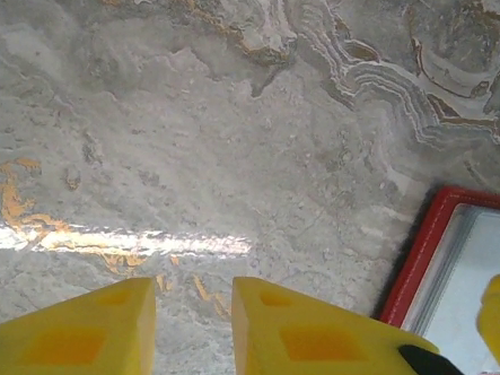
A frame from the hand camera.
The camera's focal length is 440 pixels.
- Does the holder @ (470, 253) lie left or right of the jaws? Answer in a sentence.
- The lateral correction needed for the holder @ (470, 253) is to the right.
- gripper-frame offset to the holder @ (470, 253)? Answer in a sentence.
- Move the gripper 12.2 cm to the right, 5.8 cm down and 8.4 cm forward.
